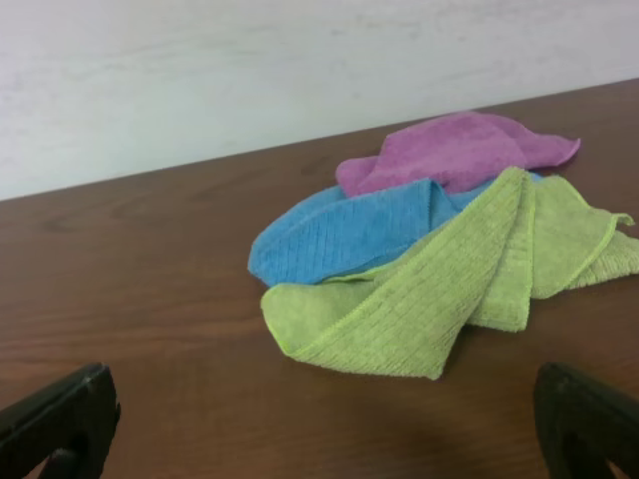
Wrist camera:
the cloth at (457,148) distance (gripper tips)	38.6 centimetres
